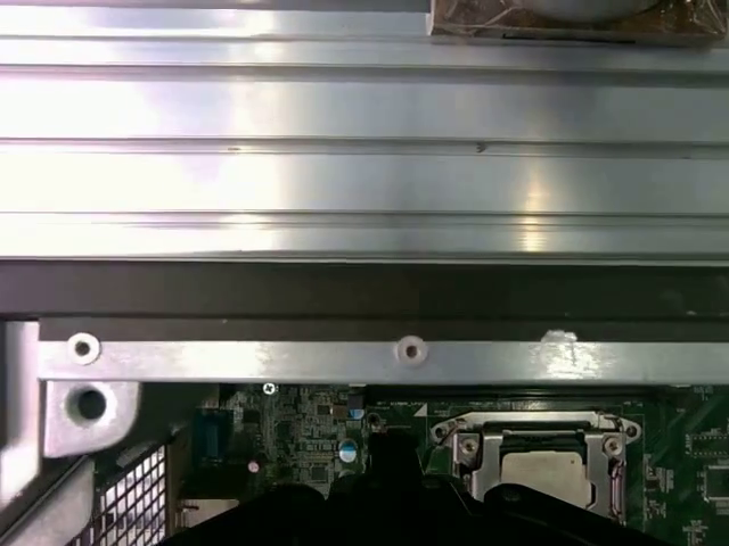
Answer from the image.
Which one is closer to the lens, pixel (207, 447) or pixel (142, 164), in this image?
Pixel (207, 447).
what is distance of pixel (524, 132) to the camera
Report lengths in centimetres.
About 24.9 cm.
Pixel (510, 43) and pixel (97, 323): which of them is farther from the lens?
Pixel (510, 43).
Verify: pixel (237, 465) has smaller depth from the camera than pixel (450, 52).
Yes.
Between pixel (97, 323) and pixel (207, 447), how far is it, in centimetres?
About 15.8 cm.
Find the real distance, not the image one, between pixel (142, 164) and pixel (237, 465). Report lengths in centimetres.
About 16.5 cm.
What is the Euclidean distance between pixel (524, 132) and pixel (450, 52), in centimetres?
About 6.0 cm.
